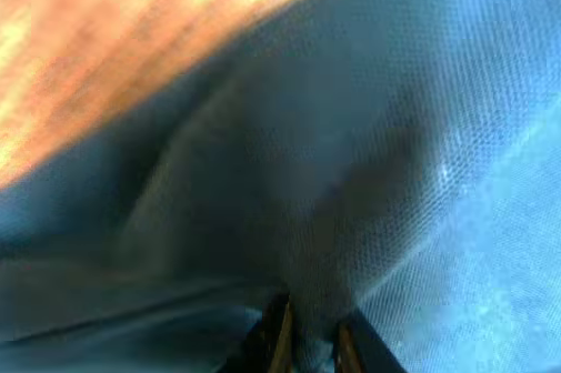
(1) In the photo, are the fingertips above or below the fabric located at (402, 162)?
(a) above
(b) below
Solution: b
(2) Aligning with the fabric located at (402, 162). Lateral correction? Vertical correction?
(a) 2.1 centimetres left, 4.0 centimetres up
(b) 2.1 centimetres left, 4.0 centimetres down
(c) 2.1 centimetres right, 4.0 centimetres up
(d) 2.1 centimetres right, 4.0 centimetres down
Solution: c
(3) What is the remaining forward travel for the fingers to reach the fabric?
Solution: 0.7 centimetres
